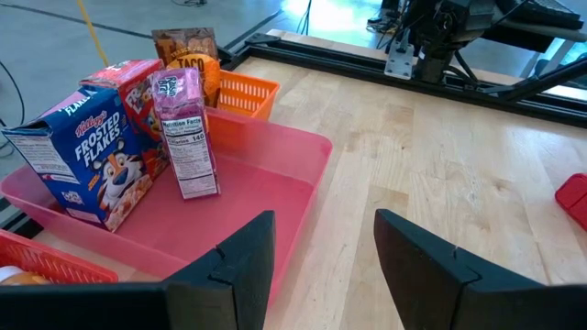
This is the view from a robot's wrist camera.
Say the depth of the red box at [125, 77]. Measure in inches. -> That's 10.8 inches.
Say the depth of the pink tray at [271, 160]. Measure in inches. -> That's 14.6 inches.
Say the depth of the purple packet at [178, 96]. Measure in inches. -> That's 10.0 inches.
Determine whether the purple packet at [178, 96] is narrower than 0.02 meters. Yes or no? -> No
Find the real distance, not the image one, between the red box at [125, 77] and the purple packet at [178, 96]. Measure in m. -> Around 0.065 meters, point to point.
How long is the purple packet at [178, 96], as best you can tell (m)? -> Probably 0.127 meters.
